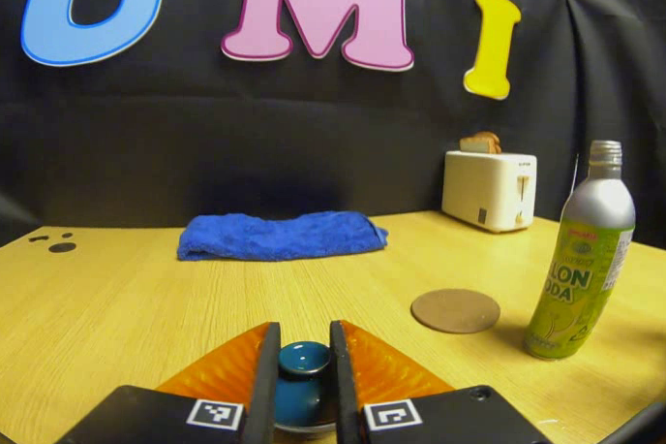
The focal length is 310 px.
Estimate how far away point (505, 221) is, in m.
0.517
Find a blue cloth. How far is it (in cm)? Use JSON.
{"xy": [235, 237], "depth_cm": 46.0}
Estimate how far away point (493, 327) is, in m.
0.228
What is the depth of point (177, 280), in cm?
35.1
